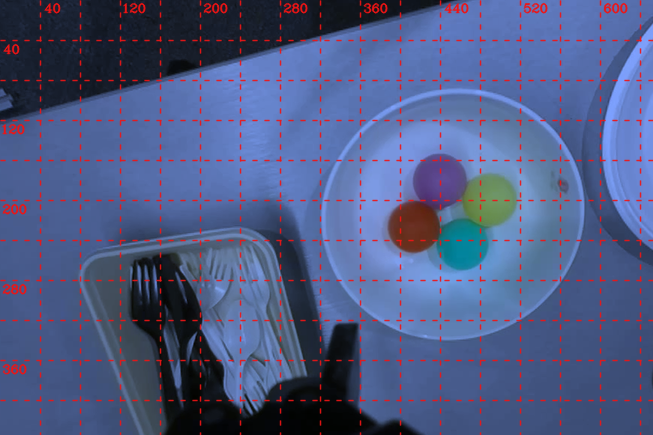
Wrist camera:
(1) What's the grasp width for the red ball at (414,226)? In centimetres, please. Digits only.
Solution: 4.1
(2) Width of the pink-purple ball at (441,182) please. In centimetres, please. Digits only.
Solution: 4.0
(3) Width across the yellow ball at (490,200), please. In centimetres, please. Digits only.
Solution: 4.0
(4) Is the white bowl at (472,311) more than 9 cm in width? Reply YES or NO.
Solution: YES.
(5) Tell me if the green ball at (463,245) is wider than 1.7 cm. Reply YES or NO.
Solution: YES.
